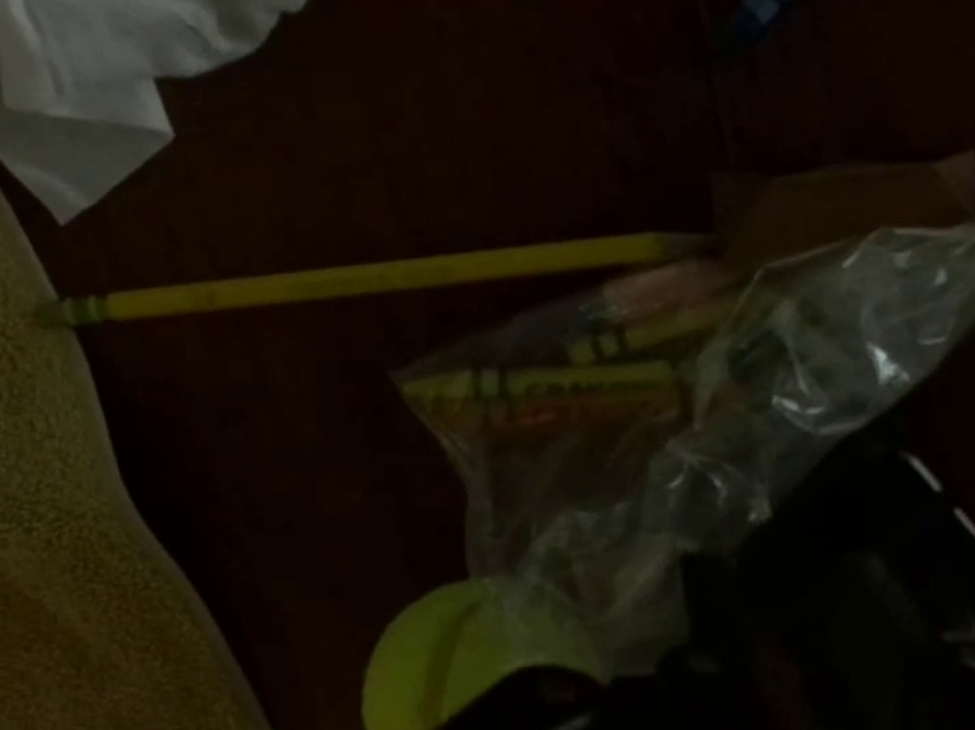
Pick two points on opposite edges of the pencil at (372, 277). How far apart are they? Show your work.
Real size ~ 16.9 cm
Endpoints: (56, 312), (703, 242)
Apparent size = sqrt((703 - 56)**2 + (312 - 242)**2) = 651 px
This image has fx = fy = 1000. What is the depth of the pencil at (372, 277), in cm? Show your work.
Distance = focal length * real size / apparent size = 1000 * 16.9 / 651 = 26.0 cm
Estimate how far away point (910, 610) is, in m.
0.144
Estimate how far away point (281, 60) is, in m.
0.240
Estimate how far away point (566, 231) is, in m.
0.254
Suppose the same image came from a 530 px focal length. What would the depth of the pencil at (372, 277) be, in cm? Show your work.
Distance = focal length * real size / apparent size = 530 * 16.9 / 651 = 13.8 cm
